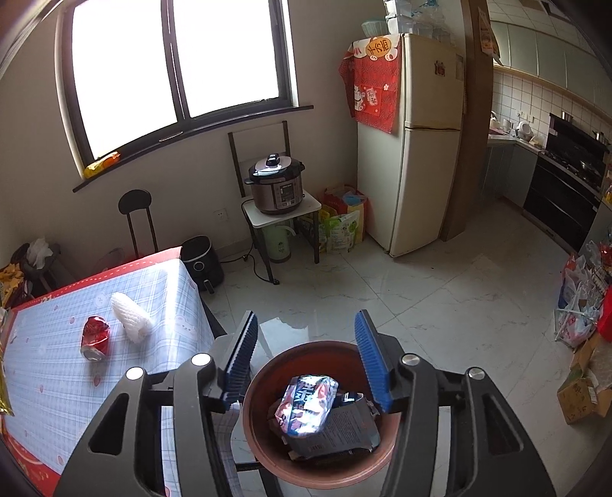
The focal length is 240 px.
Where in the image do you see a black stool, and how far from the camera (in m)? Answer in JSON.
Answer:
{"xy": [135, 201], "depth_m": 0.982}

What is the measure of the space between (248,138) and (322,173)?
586mm

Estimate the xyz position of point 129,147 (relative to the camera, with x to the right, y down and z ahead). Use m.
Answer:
(-1.057, -0.645, 1.018)

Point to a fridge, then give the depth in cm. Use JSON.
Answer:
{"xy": [417, 138], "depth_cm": 97.7}

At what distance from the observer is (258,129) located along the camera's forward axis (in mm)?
1241

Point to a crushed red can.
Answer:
[96, 337]

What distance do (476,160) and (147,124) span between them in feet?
7.045

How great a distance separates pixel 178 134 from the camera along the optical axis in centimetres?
105.1

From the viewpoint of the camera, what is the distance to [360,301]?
1.296 metres

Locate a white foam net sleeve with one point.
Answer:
[130, 317]

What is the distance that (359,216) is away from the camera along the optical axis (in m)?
1.519

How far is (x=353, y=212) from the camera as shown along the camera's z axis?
147.7 centimetres

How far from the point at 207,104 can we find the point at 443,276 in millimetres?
1854

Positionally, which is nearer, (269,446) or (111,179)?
(269,446)

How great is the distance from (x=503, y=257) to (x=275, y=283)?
178.7 cm

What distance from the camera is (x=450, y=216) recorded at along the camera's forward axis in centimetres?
146.0

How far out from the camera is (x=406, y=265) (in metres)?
1.460

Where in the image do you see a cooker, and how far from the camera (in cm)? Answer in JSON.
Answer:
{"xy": [275, 184], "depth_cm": 108.8}

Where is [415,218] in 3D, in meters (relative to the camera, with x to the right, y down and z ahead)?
(0.690, -0.224, 1.336)

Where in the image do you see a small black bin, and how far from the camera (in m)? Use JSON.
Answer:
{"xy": [201, 264], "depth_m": 1.294}

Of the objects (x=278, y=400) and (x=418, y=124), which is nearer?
(x=278, y=400)

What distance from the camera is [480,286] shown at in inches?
48.80

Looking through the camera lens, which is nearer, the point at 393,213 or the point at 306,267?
the point at 393,213
